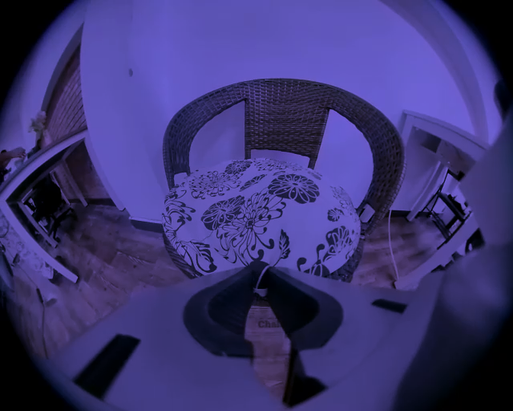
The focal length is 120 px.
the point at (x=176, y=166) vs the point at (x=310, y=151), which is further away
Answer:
The point at (x=310, y=151).
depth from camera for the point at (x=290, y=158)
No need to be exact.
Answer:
400 mm.
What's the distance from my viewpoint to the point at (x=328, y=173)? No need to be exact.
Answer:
556 mm.
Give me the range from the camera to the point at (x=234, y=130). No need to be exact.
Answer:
402 mm.
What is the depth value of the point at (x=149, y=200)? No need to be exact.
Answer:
460 mm.
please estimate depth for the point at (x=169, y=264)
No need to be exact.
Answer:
467 mm.
